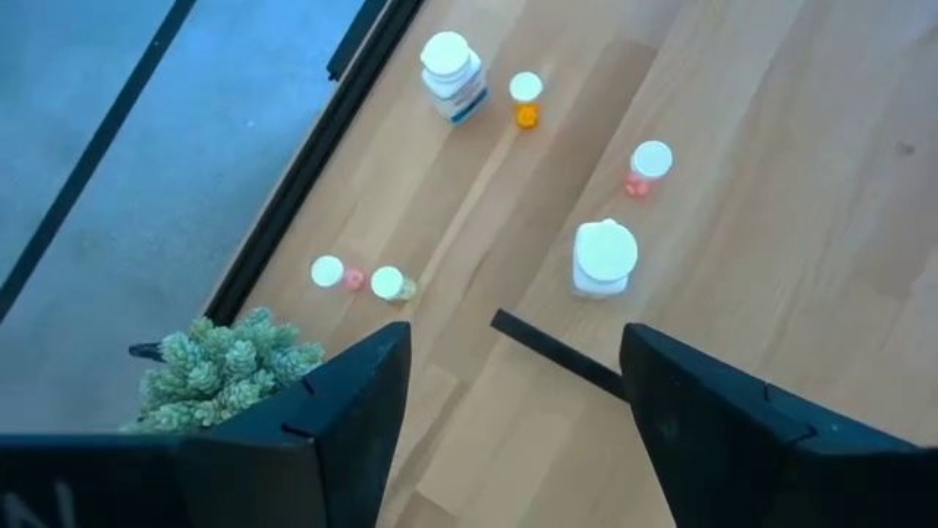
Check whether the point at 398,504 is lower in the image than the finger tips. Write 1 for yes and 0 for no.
1
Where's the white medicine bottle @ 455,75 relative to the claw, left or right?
left
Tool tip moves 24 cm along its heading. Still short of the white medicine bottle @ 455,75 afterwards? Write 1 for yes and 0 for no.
1
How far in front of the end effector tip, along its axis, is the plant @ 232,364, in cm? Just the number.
19.6
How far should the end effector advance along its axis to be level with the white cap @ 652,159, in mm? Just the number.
248
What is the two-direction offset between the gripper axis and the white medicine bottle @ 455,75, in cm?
2.7 to the left, then 7.3 up
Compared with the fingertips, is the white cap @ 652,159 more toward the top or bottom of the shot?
top
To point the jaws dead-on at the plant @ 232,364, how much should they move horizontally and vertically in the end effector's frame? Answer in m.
0.183 to the left, then 0.123 down
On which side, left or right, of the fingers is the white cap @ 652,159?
right
